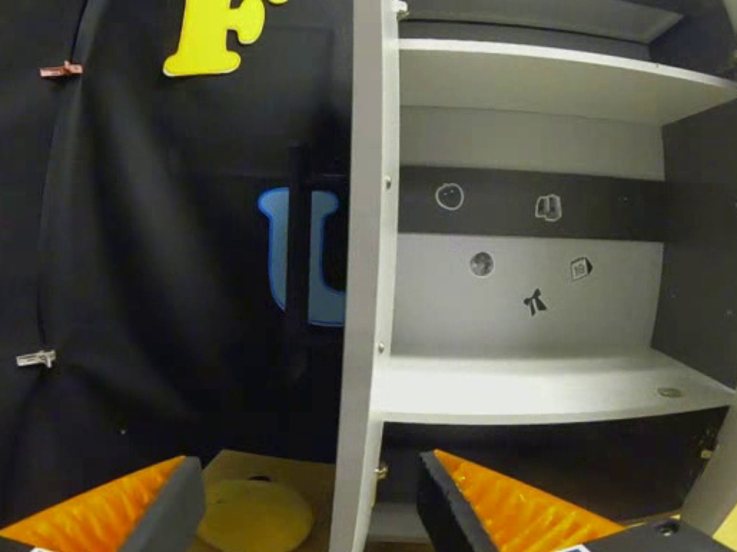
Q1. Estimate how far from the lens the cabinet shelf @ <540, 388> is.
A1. 582 mm

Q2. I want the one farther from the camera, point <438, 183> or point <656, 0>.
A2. Point <438, 183>

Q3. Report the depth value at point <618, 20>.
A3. 579 mm

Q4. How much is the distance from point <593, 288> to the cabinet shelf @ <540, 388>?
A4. 292 mm

